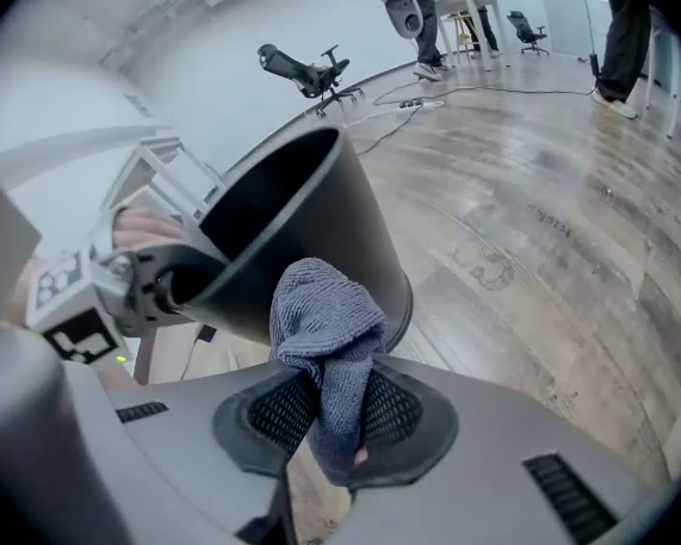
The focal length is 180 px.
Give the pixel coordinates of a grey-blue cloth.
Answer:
(324, 332)

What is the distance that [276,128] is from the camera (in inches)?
104.30

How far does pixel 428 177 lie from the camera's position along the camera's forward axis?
1.344 ft

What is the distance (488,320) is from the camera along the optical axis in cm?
21.3

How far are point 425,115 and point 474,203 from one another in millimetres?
685

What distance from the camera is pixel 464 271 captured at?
264 millimetres

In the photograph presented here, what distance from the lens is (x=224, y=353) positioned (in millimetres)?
387

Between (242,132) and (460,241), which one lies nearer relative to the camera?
(460,241)

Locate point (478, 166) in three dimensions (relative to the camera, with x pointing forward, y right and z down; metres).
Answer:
(0.349, 0.351, -0.265)

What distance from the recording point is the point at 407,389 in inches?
2.49

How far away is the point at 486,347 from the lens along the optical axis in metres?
0.199

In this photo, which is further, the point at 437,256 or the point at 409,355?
the point at 437,256

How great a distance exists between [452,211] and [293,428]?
16.23 inches

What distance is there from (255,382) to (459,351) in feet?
0.845

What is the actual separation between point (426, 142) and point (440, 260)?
0.486 m

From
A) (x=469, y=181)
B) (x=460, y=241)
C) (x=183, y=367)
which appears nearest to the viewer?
(x=460, y=241)

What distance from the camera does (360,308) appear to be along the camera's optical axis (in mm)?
79

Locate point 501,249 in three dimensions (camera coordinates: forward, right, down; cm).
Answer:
(24.5, 27.2, -3.6)
